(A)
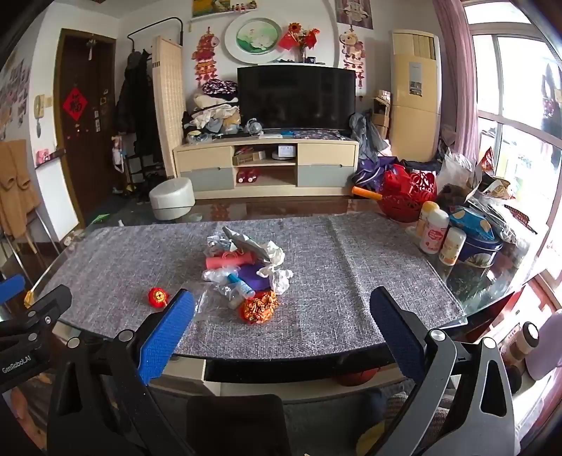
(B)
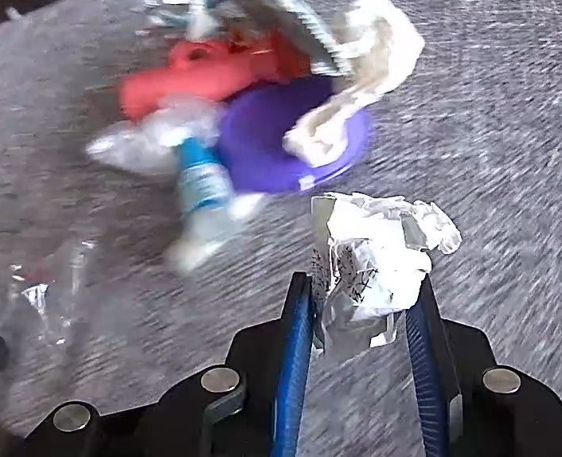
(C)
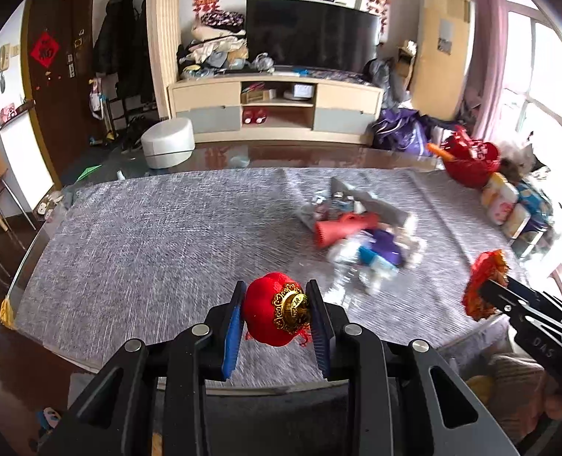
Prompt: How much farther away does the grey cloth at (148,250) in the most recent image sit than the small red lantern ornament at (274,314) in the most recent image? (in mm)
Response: 198 millimeters

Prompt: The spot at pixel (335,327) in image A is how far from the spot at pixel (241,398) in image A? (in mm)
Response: 244 millimeters

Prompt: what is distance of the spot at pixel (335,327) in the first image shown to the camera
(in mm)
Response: 303 millimeters

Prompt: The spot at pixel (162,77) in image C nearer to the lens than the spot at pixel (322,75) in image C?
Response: Yes

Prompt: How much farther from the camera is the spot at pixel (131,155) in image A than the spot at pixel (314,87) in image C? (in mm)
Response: 501 millimeters

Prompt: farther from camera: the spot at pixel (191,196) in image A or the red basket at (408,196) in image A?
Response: The spot at pixel (191,196) in image A

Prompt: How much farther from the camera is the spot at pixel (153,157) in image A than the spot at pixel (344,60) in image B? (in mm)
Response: 1511 millimeters

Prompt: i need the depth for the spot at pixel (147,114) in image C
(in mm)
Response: 1537 millimeters

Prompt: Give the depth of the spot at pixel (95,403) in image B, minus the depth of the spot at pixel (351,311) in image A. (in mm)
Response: -138 millimeters

